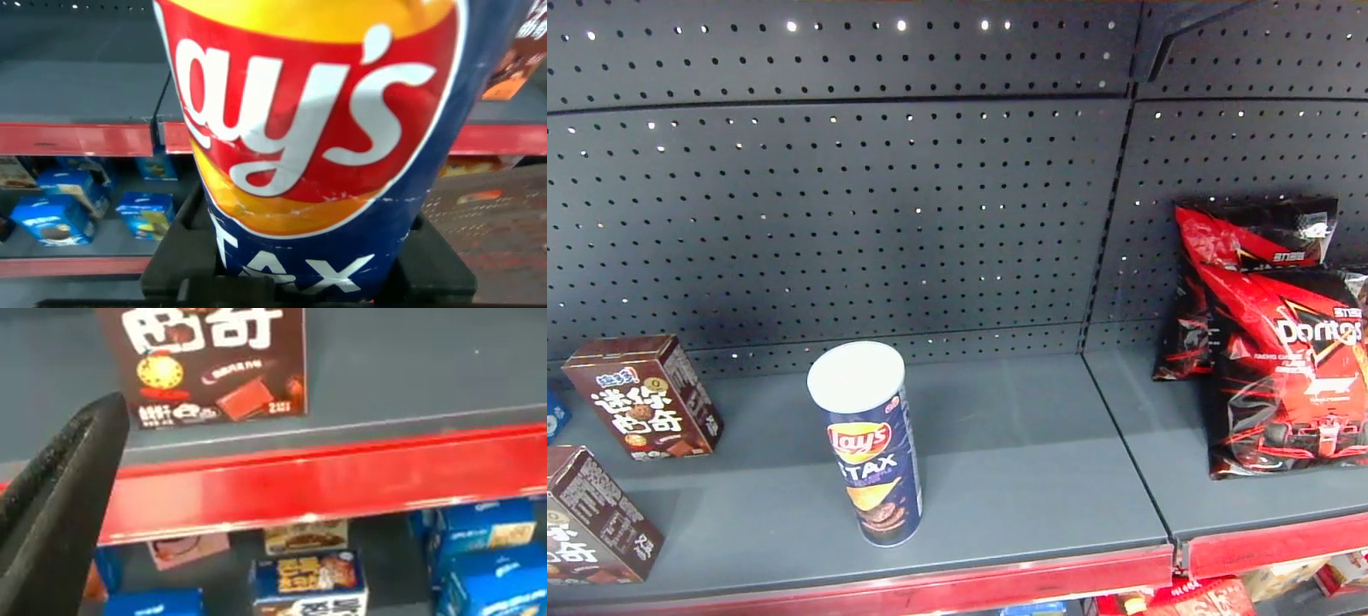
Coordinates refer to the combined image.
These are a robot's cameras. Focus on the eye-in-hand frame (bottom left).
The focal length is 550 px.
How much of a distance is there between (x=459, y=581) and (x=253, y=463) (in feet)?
1.079

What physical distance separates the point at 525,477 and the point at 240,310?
0.175m

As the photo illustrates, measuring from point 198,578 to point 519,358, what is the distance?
46.7 centimetres

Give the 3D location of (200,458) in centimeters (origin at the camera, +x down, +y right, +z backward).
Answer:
(-0.2, -3.6, -27.2)

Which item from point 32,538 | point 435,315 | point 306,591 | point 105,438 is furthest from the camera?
point 306,591

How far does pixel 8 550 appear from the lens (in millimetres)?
87

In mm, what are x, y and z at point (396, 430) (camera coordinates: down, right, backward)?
(-16, 63, -275)

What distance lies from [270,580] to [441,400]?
0.271 m

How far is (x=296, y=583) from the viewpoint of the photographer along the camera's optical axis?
491 millimetres

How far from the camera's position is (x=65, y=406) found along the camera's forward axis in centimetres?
29.9

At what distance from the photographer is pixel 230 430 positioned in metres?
0.276

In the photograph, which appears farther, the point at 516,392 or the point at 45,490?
the point at 516,392

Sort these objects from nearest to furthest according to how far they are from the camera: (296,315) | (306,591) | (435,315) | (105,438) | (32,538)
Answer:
(32,538) → (105,438) → (296,315) → (435,315) → (306,591)

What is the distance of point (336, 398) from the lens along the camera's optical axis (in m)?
0.288

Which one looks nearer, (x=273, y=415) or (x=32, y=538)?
(x=32, y=538)

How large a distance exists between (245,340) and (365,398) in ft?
0.253

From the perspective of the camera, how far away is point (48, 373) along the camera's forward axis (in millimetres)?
318

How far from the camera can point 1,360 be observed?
328mm

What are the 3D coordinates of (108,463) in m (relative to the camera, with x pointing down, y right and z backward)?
(0.000, -0.035, -0.118)

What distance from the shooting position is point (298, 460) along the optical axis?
272 millimetres

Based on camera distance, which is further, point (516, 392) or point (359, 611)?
point (359, 611)

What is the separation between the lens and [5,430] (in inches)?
11.39

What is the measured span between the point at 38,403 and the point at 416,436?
205 mm
